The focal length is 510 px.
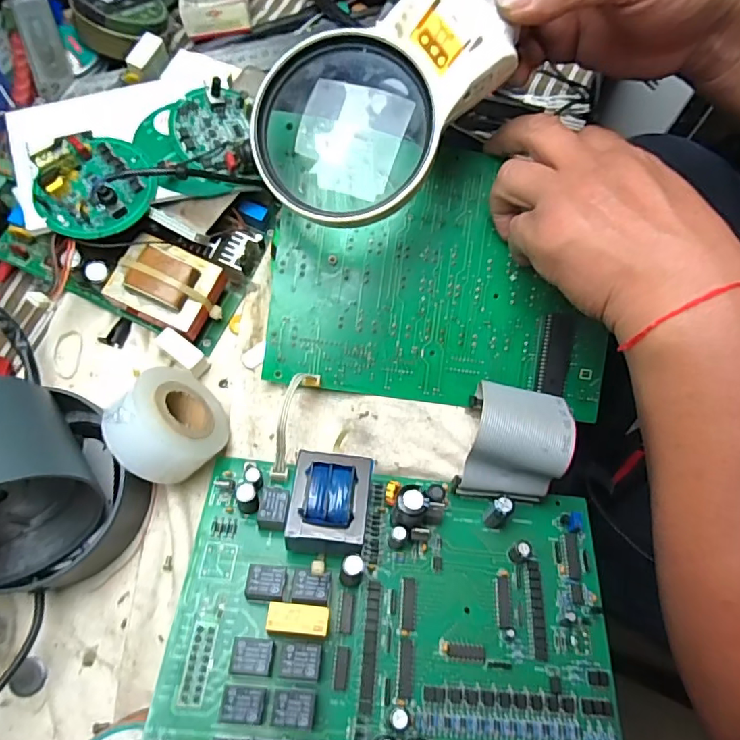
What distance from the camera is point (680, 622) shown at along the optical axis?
23.3 cm

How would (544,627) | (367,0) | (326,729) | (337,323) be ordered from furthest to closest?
(367,0) → (337,323) → (544,627) → (326,729)

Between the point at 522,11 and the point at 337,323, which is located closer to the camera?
the point at 522,11

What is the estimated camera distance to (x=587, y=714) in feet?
0.81

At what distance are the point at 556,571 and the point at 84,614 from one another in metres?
0.27

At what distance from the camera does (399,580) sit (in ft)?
0.91

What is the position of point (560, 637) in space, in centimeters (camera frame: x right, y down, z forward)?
(10.4, 14.6, 26.7)

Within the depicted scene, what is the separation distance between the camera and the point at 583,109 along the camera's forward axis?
0.42 metres

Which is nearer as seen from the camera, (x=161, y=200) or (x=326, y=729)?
(x=326, y=729)

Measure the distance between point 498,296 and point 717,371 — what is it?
14.3 cm

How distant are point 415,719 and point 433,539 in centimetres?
8.9

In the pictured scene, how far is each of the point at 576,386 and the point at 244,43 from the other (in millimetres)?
378

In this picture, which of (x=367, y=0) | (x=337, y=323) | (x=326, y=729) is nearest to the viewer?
(x=326, y=729)

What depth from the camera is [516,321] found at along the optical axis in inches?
12.98

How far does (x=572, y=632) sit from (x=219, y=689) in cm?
18.6

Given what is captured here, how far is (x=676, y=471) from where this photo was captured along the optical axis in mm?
226

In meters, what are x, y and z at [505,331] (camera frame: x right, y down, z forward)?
(0.088, -0.023, 0.329)

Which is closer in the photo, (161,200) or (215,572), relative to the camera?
(215,572)

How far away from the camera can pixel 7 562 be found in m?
0.26

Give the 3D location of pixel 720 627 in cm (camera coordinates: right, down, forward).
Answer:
(15.5, 11.5, 21.6)

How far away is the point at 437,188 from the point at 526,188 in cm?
6.8

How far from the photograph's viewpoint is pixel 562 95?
42.4 cm

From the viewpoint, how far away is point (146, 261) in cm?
32.0
